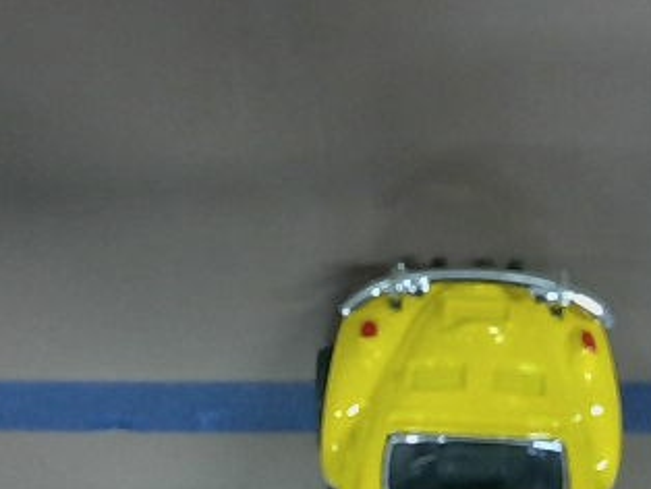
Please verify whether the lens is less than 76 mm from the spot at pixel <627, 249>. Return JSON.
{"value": false}
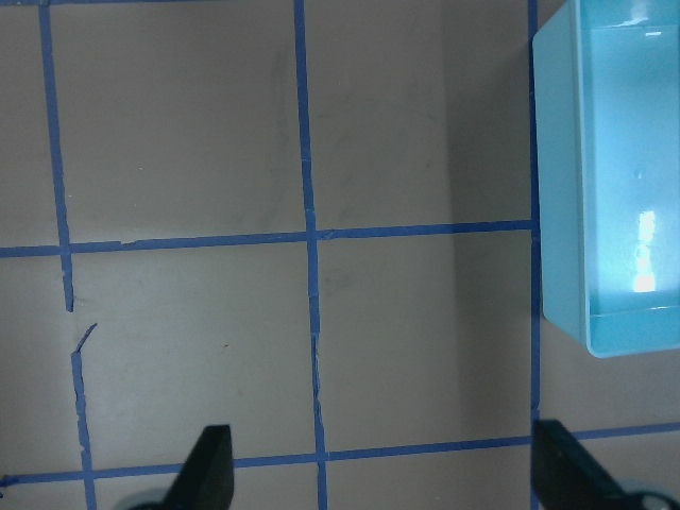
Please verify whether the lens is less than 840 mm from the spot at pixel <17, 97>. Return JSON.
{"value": true}
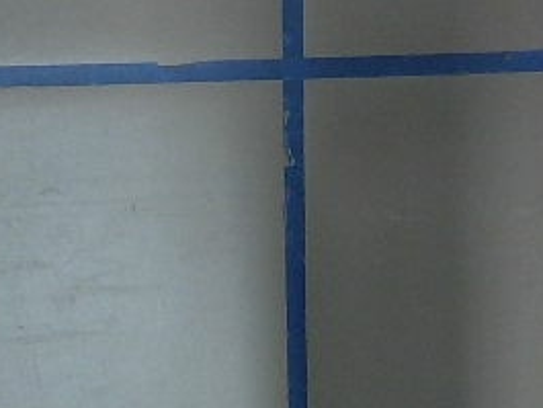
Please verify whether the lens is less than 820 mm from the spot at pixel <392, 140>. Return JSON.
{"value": true}
